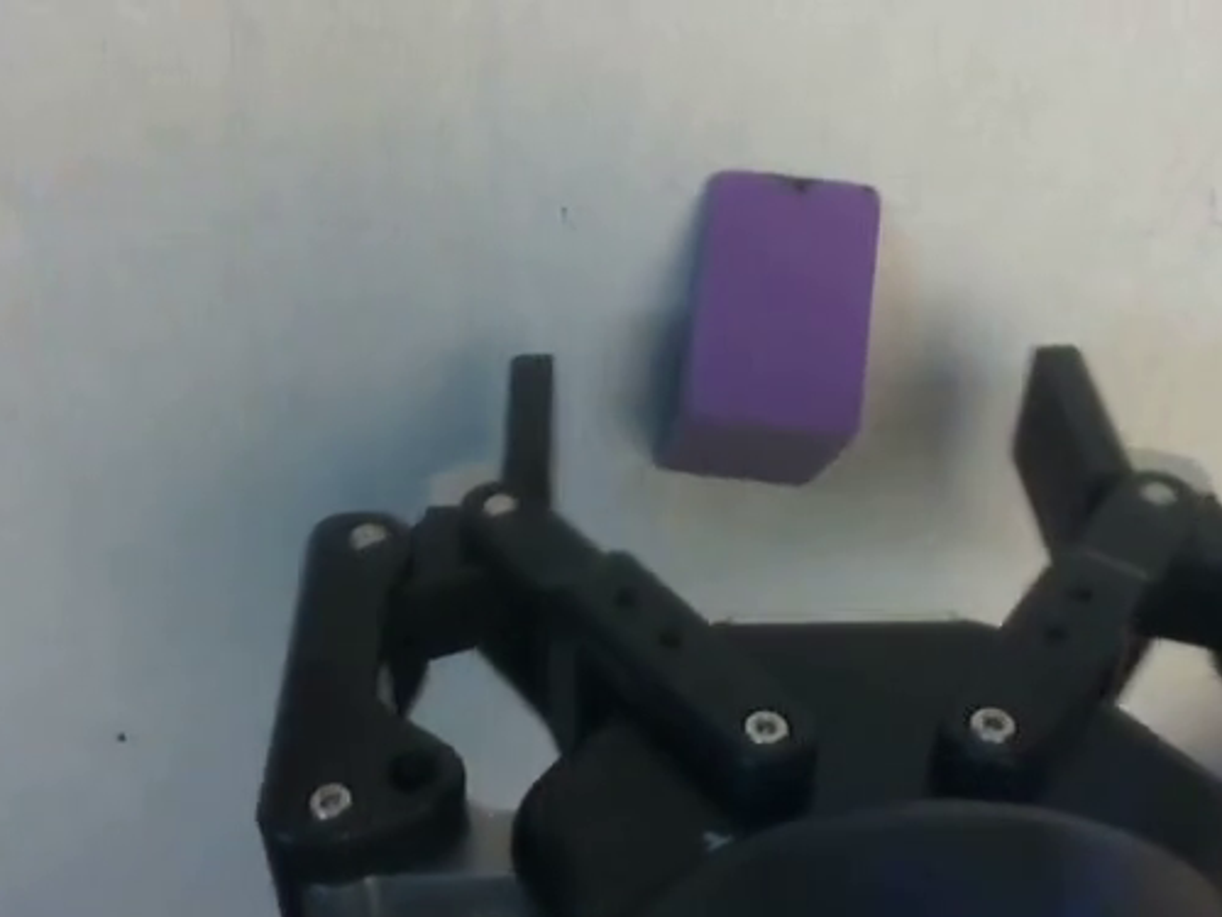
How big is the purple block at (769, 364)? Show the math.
Real span ≈ 5.4 cm
Edge pixels: (755, 478), (792, 180)
Span in pixels = √((792 − 755)² + (478 − 180)²) = 300 px
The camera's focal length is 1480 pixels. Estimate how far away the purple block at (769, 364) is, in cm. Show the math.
Distance from the camera = focal length × real span / span in pixels = 1480 × 5.4 / 300 = 26.6 cm
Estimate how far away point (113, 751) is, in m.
0.330
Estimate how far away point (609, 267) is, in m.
0.257
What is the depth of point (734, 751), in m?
0.133
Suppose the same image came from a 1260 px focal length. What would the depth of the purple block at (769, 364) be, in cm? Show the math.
Distance from the camera = focal length × real span / span in pixels = 1260 × 5.4 / 300 = 22.7 cm
